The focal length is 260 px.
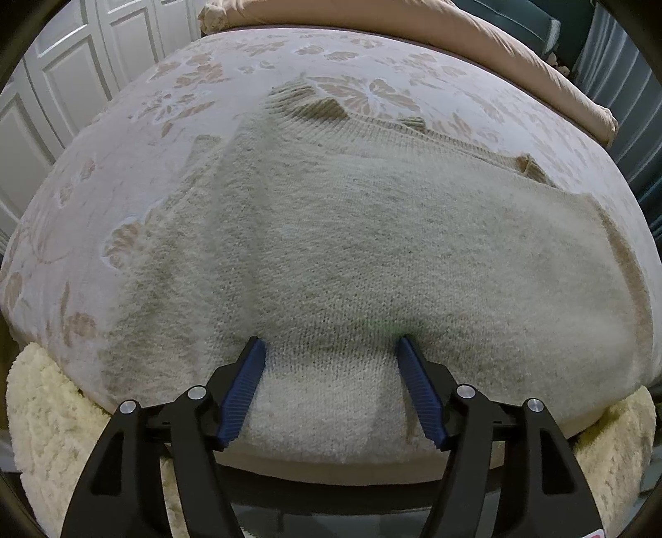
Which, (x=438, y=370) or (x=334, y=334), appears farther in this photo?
(x=334, y=334)

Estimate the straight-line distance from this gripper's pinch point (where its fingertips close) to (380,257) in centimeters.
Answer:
5.3

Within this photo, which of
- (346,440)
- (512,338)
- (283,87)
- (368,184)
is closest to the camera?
(346,440)

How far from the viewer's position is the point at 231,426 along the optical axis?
2.63 inches

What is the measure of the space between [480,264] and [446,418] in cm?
10.5

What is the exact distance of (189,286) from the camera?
123 millimetres

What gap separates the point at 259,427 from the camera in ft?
0.312

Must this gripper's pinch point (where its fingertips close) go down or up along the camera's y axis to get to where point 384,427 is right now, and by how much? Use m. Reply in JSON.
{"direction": "down", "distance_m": 0.031}

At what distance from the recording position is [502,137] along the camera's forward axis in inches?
10.33

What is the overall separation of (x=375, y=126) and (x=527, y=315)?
7.43 inches

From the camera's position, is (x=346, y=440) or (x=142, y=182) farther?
(x=142, y=182)

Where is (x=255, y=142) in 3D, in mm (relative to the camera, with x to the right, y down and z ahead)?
(-55, -97, 155)

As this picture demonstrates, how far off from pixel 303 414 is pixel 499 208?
193 millimetres

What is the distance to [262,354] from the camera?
10.9 centimetres

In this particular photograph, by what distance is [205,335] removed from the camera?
0.371ft

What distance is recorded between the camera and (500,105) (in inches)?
13.06

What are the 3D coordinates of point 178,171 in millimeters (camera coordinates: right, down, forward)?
(-135, -94, 179)

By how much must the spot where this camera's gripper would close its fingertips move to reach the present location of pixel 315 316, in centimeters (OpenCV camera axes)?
(-0.8, -1.7, -1.3)

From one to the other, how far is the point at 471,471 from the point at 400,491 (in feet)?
0.314

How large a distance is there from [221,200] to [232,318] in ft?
0.238

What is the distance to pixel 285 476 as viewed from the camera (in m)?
0.099

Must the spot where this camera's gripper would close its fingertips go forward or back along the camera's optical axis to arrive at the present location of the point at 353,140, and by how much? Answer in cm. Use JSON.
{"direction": "forward", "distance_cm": 4.7}

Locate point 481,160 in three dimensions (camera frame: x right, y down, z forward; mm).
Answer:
(148, -119, 203)

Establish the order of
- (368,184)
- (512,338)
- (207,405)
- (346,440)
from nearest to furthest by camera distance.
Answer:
1. (207,405)
2. (346,440)
3. (512,338)
4. (368,184)

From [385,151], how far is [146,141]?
0.258m

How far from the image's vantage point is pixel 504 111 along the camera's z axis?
318mm

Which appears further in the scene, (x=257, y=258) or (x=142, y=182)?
(x=142, y=182)
